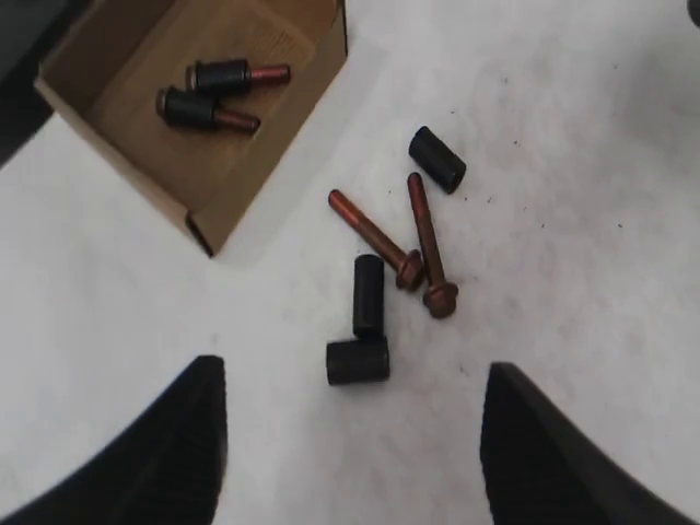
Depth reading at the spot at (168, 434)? 8.7 cm.
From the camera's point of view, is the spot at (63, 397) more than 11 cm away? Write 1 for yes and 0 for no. 1
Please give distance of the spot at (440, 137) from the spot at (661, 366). 15.9 cm.
